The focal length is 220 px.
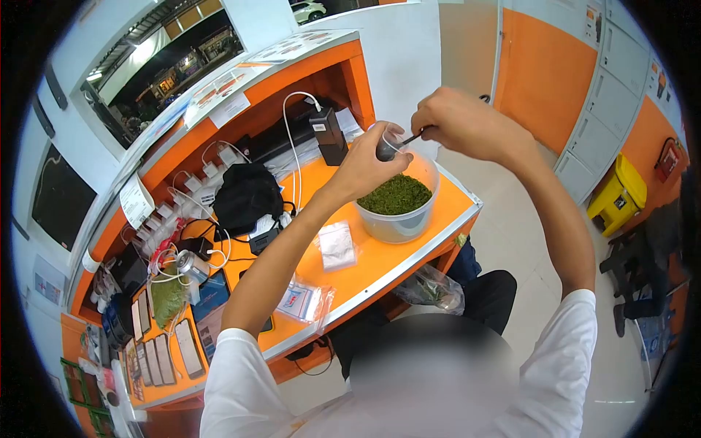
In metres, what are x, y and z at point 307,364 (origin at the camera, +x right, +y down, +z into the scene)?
(-0.244, 0.736, 0.961)

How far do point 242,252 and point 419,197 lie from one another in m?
0.471

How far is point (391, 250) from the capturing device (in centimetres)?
46.6

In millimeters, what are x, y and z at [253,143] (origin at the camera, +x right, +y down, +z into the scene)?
(-590, -451, 1152)

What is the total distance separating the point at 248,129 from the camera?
0.689 meters

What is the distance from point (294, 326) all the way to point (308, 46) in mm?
611

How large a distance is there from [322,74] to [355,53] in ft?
1.037

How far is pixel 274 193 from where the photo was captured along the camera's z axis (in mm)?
539

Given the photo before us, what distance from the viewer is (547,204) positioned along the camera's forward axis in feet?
0.598

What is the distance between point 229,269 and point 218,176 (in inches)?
12.96

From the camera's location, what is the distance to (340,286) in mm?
443

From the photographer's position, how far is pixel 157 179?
0.375 m

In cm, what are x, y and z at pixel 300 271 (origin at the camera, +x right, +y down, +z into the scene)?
(-11.9, 10.9, 47.1)

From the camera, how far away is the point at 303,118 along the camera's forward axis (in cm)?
61.2

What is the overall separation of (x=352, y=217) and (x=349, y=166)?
20.6 centimetres

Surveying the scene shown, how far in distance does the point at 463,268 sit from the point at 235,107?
995 mm

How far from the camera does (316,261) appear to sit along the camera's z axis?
1.563 ft

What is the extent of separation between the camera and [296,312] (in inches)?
16.41
